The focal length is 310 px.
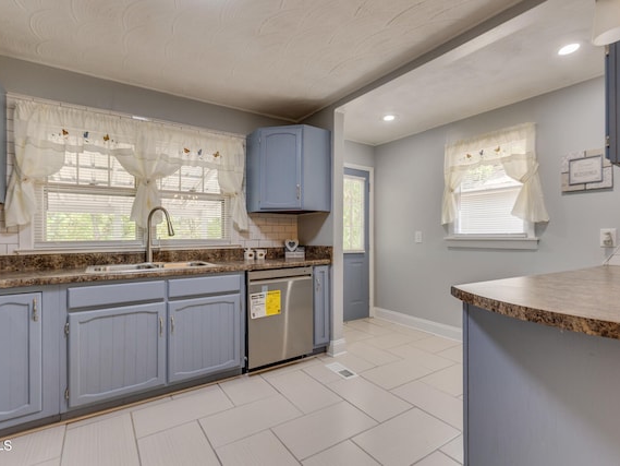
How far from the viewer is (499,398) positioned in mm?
1054

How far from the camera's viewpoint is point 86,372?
6.39ft

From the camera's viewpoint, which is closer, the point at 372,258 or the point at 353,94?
the point at 353,94

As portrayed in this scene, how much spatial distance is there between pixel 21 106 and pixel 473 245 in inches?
159

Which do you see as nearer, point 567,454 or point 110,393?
point 567,454

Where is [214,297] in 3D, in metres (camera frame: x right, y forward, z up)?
(-0.75, 2.42, -0.50)

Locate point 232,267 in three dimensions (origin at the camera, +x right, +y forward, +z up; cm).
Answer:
(-61, 247, -28)

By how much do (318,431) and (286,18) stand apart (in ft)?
8.04

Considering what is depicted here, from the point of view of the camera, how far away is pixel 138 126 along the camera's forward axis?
2.62 m

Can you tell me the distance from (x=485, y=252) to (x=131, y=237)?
11.0ft

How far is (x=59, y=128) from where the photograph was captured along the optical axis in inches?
90.9

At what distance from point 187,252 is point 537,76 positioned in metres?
3.28

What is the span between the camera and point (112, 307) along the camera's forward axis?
2031 millimetres

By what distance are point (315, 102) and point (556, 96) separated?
82.5 inches

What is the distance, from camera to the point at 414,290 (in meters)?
3.88

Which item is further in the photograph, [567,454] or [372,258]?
[372,258]

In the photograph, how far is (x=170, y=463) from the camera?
1.59 m

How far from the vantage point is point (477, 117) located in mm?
3307

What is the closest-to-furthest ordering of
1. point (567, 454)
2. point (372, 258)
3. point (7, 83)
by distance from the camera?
point (567, 454) < point (7, 83) < point (372, 258)

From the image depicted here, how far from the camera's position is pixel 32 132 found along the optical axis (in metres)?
2.20

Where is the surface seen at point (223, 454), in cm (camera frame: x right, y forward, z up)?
(-46, 166, -118)

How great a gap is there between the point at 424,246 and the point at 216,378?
2.68 m

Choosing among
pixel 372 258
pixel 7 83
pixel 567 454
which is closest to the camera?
pixel 567 454
